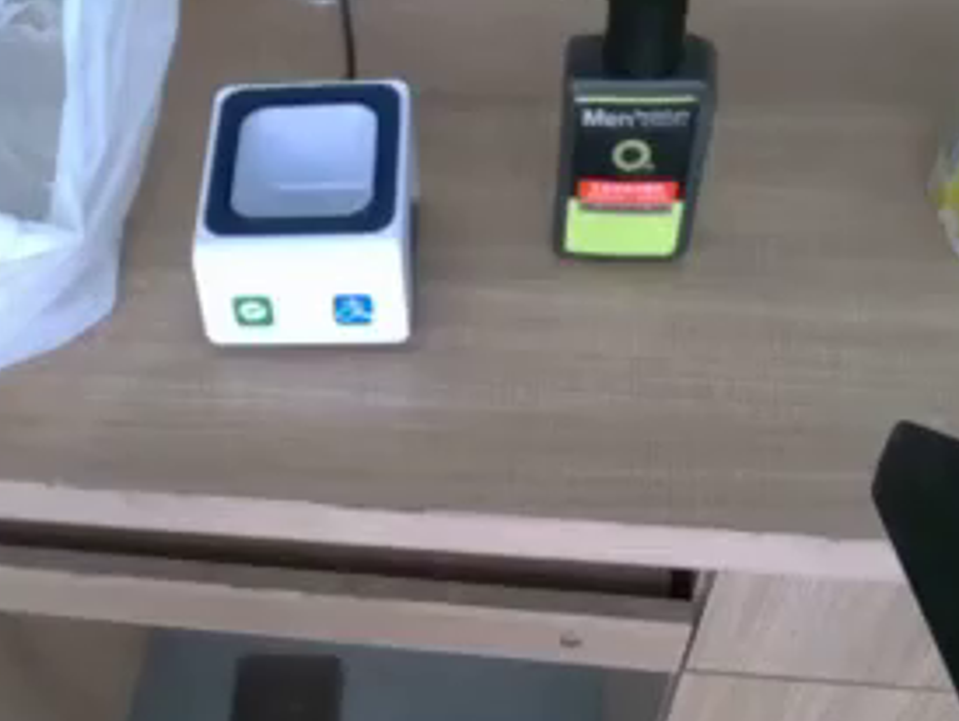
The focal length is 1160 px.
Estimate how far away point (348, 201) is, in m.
0.511
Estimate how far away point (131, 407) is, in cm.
53.6
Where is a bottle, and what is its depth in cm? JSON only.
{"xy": [642, 64], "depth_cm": 46.4}
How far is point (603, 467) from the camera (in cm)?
49.1
